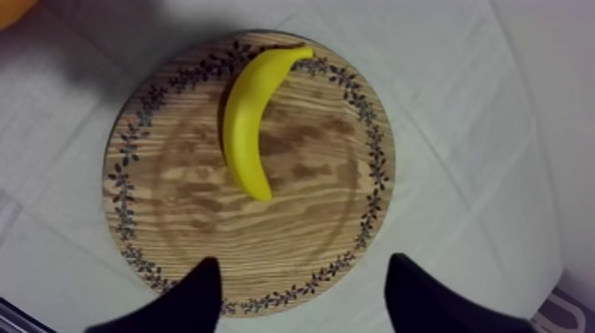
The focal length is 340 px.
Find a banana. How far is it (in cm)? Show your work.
Position in the image: (247, 124)
Edges: (236, 181), (275, 48)
Apparent size = sqrt((275 - 236)^2 + (181 - 48)^2) = 139 px
Real size ≈ 12.8 cm
Depth = focal length * real size / apparent size = 340 * 12.8 / 139 = 31.3 cm
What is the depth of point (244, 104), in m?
0.289
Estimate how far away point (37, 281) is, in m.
0.287
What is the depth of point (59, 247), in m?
0.291
